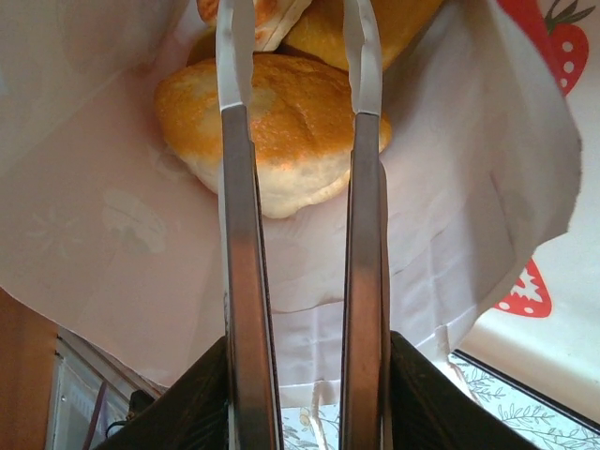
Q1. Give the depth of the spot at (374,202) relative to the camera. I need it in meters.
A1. approx. 0.090 m

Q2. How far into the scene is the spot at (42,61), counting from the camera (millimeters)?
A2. approx. 153 mm

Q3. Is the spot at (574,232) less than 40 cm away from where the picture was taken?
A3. yes

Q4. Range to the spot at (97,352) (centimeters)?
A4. approx. 53.1 cm

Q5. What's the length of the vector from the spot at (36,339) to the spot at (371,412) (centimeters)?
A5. approx. 67.9 cm

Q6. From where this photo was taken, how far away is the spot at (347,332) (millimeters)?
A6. approx. 80 mm

